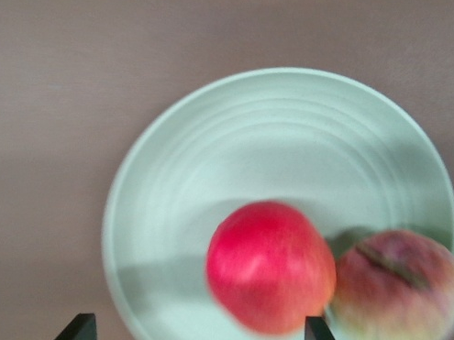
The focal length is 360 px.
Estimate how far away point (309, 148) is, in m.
0.241
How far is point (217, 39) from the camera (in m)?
0.234
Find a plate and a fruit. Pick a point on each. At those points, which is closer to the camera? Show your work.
Plate: pixel (309, 138), depth ≈ 23.9 cm
Fruit: pixel (271, 262), depth ≈ 19.4 cm
Compare the depths: 19.4 < 23.9
Closer to the camera: fruit
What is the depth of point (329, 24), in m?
0.231
